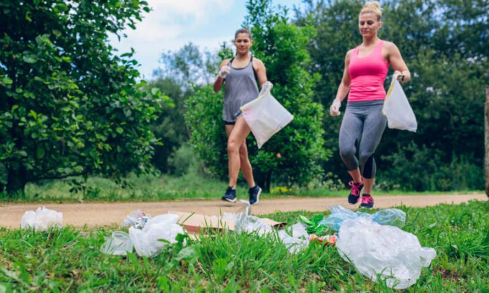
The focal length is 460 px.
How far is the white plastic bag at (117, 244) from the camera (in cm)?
263.5
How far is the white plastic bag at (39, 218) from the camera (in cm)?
310.7
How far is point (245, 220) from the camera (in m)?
3.39
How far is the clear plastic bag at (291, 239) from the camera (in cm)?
306.2
